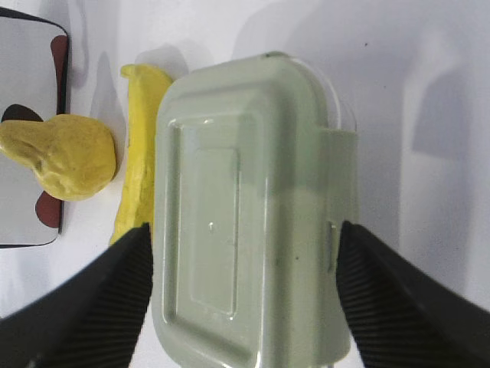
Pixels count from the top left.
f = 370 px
Prompt: In the picture, would the rounded yellow fruit at (69, 152) be moved right or left to get to the banana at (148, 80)?
Response: right

Prompt: To get the banana onto the rounded yellow fruit at (69, 152), is the required image direction down or up?
Response: down

